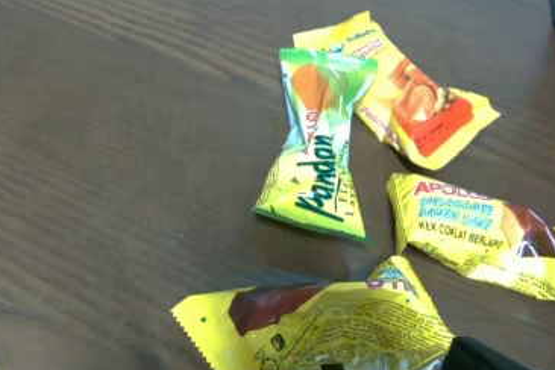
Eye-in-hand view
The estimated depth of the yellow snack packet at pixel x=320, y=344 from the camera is 18.2 centimeters.
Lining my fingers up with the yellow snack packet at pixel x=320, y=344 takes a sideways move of 4.1 centimeters right.
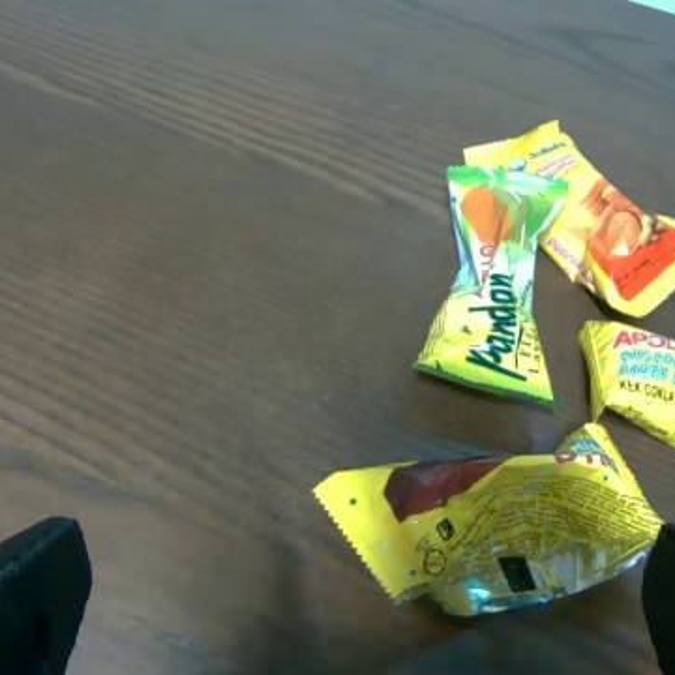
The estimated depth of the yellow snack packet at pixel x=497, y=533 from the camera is 18.2 centimeters.
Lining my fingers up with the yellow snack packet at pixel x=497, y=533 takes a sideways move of 4.1 centimeters right.
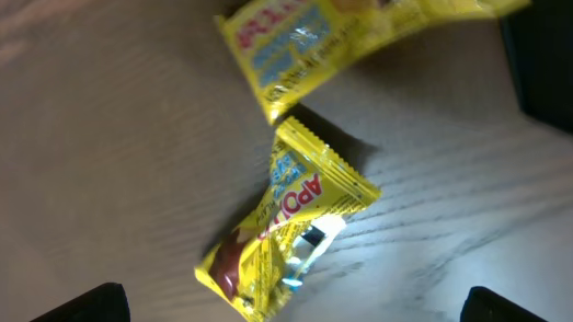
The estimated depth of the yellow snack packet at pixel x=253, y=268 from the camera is 16.3 centimeters.
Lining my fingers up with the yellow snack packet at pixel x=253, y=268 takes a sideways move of 1.7 centimeters left.
